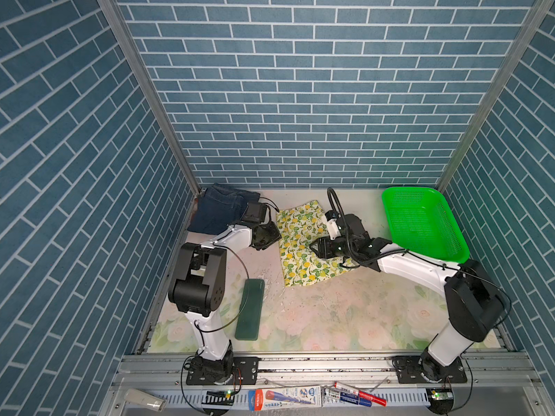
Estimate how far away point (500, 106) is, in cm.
89.8
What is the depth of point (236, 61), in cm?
83.9
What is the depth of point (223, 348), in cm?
64.3
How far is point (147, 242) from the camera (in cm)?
89.7
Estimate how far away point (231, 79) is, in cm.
88.2
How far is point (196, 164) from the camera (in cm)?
117.3
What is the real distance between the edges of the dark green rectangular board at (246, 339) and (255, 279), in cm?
19.6
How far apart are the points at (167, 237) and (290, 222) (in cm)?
49.8
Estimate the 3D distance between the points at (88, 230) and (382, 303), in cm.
89.5
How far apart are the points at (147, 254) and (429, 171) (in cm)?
122.9
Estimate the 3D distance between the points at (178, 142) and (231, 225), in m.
0.575
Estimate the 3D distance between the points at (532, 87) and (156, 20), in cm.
113.4
